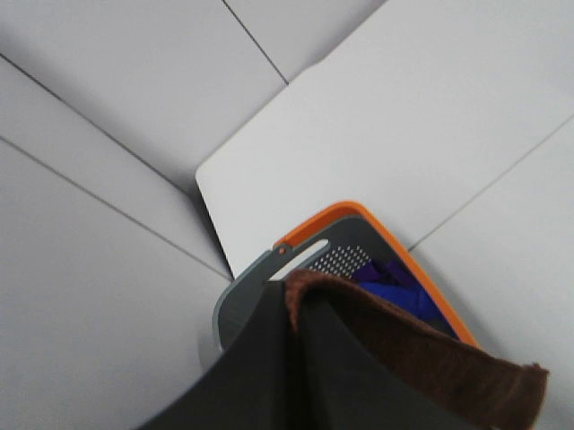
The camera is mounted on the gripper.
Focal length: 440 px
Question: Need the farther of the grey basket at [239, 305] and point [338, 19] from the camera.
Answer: point [338, 19]

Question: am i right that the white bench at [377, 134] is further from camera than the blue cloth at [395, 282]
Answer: Yes.

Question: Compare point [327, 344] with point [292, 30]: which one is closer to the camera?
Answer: point [327, 344]

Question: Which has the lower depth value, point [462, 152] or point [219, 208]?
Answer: point [462, 152]

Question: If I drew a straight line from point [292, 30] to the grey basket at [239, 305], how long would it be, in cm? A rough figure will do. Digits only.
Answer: 69

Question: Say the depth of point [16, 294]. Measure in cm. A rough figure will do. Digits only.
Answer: 45

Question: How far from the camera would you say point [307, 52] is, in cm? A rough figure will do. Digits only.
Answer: 112

